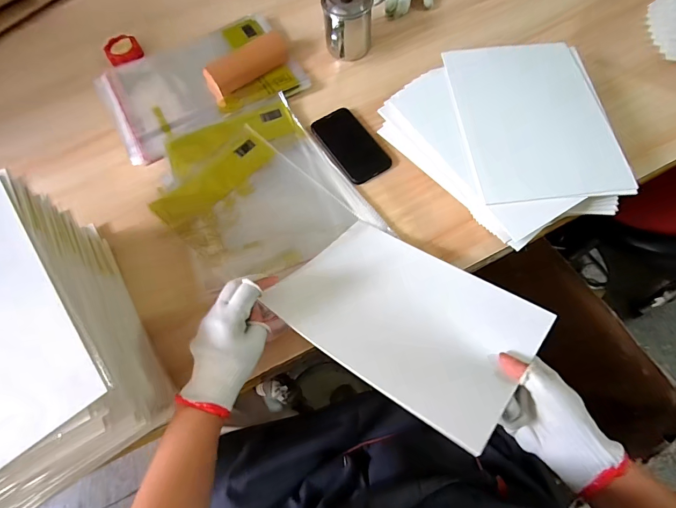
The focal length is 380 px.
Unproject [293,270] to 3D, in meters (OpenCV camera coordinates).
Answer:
(-0.061, 0.023, 0.527)

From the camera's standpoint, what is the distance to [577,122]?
1.815 feet

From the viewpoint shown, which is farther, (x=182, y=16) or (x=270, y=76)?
(x=182, y=16)

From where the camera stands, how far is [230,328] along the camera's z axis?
399 mm

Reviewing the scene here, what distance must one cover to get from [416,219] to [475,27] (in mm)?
558

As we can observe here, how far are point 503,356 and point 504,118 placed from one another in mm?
379

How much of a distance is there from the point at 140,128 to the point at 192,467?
1.830 ft

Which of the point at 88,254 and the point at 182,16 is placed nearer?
the point at 88,254

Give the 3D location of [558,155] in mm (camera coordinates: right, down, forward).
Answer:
(325, -146, 559)

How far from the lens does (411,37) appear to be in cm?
72.5

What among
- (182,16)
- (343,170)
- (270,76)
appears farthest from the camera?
(182,16)

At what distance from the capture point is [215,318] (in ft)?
1.31

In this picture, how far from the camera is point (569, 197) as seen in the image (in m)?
0.52

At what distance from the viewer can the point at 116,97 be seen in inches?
27.45

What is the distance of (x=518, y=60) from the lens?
0.58 meters

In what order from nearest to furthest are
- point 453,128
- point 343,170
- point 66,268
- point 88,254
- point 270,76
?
point 66,268
point 88,254
point 453,128
point 343,170
point 270,76

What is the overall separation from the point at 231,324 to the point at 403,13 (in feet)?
2.21

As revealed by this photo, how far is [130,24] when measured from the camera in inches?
34.31

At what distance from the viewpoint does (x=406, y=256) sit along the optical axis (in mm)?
515

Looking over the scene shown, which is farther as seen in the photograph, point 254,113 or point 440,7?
point 440,7

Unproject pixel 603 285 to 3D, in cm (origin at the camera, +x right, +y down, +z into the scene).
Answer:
(101.5, 12.1, 143.1)

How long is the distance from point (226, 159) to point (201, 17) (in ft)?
1.50

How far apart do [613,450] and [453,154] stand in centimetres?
39.4
